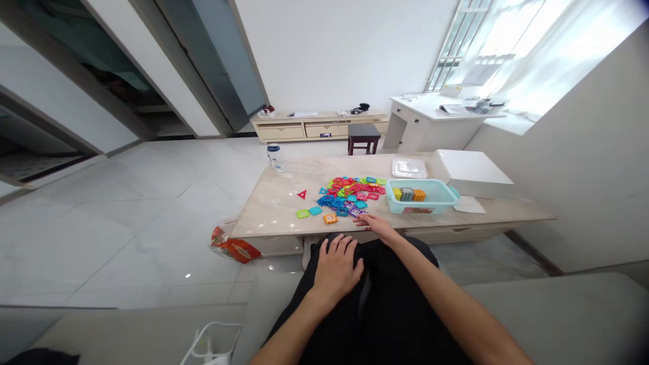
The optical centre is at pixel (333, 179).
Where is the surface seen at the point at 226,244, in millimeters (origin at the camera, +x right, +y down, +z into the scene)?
(-522, 424, 787)

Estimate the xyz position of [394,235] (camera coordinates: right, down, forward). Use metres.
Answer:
(0.167, 0.199, 0.435)

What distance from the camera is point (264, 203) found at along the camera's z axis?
30.18 inches

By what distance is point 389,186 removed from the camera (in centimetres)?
67.9

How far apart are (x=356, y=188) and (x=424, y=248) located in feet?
1.387

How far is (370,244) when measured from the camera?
0.535 meters

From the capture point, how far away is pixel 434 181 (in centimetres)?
72.4

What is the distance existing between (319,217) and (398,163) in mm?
659

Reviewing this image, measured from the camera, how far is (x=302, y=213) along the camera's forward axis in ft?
2.302

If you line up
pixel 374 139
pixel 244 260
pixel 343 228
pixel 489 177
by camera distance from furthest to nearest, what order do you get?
pixel 374 139 > pixel 244 260 > pixel 489 177 > pixel 343 228

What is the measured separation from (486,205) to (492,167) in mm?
243

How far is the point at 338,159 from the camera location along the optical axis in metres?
1.110

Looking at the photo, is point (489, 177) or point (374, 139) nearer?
point (489, 177)

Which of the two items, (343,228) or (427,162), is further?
(427,162)

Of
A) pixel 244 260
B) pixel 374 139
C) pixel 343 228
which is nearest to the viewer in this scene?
pixel 343 228

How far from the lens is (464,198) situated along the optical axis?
71.8 centimetres

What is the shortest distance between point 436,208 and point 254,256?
3.298 ft

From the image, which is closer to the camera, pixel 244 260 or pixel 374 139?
pixel 244 260

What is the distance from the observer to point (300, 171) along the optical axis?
98.6 centimetres

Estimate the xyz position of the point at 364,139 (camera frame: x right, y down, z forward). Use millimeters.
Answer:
(291, -489, 1480)

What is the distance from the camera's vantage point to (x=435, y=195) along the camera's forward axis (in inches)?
29.00

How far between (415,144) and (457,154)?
1.490ft

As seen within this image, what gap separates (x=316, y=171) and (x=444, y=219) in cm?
71.2
